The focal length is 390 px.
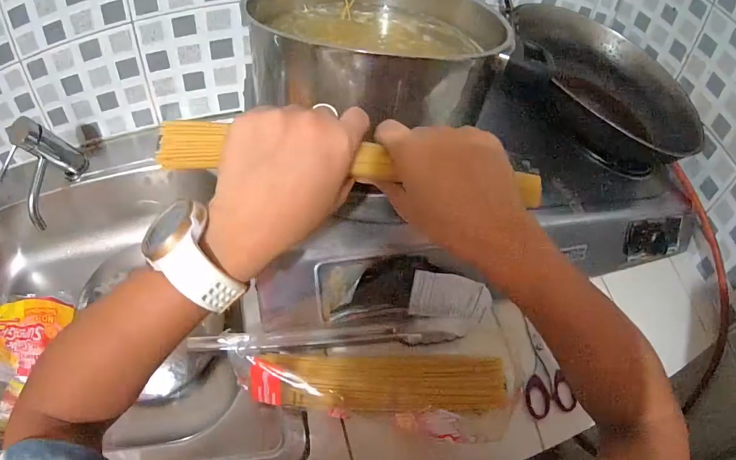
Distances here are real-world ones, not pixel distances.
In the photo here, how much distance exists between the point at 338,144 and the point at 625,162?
20.46 inches

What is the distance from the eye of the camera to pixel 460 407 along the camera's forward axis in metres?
0.36

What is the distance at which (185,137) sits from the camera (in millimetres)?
222

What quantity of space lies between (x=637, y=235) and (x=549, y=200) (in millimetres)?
183

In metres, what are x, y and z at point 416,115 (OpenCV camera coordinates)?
(0.049, -0.116, 0.379)

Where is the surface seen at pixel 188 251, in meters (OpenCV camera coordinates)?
(-0.088, 0.010, 0.177)

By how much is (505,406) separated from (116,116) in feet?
2.25

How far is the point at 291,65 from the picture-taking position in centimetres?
34.2

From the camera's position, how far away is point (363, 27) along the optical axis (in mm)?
417

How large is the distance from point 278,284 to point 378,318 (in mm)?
105

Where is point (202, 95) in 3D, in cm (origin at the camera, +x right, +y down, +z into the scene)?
(-26.2, -22.2, 56.3)

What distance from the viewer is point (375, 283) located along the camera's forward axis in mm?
373

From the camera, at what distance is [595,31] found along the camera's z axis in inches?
22.71

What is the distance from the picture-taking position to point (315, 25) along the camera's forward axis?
406 millimetres

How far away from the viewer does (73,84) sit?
44.3 centimetres

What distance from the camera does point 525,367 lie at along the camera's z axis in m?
0.39

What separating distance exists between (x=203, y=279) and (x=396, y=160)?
12.9 cm
